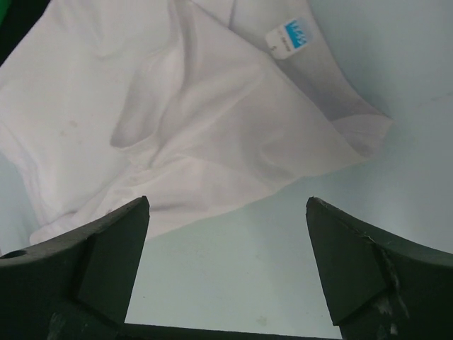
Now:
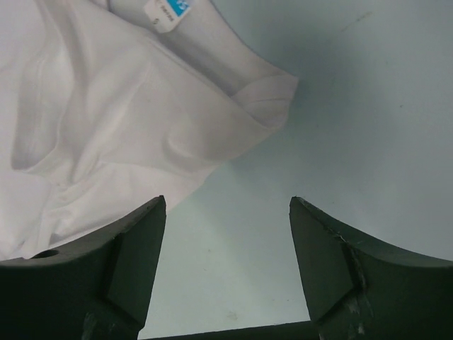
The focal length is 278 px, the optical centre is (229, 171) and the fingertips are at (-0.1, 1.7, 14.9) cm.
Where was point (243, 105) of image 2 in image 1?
[339, 132]
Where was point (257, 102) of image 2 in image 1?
[352, 133]
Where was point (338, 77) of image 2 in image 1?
[428, 130]
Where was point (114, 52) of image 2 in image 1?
[225, 64]
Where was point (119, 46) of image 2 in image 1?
[232, 60]
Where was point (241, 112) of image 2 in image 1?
[337, 137]
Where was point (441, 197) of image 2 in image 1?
out of view
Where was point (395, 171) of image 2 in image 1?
out of view
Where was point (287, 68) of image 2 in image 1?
[384, 111]
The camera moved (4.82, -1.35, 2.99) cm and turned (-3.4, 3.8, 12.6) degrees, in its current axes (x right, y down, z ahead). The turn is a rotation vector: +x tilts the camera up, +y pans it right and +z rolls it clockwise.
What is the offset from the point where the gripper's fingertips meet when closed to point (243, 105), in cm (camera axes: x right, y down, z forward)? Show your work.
Match in image 1: (339, 132)
Lens distortion: small
With the camera's turn undone = (339, 132) rotated by (3.4, -3.8, -12.6) degrees = (307, 95)
Disparity in x = 307 - 243 = 64 px
Pixels from centre = 307 - 229 = 78 px
Depth = (focal length · move right - pixels from centre · move ahead) / disparity = (278 · 4.82 - 78 · 2.99) / 64 = (1339.96 - 233.22) / 64 = 1106.74 / 64 = 17.3 cm
Right of the camera = (x - centre x) · depth / focal length = (243 - 229) · 17.3 / 278 = 0.9 cm
Down from the camera = (y - centre y) · depth / focal length = (105 - 171) · 17.3 / 278 = -4.1 cm
Offset = (right, down, depth) - fingertips = (0.9, -4.1, 17.3) - (-0.1, 1.7, 14.9) = (1.0, -5.8, 2.4) cm
Would the fingertips close on that exact spot? no
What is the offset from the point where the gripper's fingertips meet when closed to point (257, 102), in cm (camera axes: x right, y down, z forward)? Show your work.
Match in image 1: (352, 133)
Lens distortion: small
With the camera's turn undone = (352, 133) rotated by (3.4, -3.8, -12.6) degrees = (319, 94)
Disparity in x = 319 - 257 = 62 px
Pixels from centre = 319 - 229 = 90 px
Depth = (focal length · move right - pixels from centre · move ahead) / disparity = (278 · 4.82 - 90 · 2.99) / 62 = (1339.96 - 269.1) / 62 = 1070.86 / 62 = 17.3 cm
Right of the camera = (x - centre x) · depth / focal length = (257 - 229) · 17.3 / 278 = 1.7 cm
Down from the camera = (y - centre y) · depth / focal length = (102 - 171) · 17.3 / 278 = -4.3 cm
Offset = (right, down, depth) - fingertips = (1.7, -4.3, 17.3) - (-0.1, 1.7, 14.9) = (1.8, -6.0, 2.4) cm
Would the fingertips close on that exact spot? no
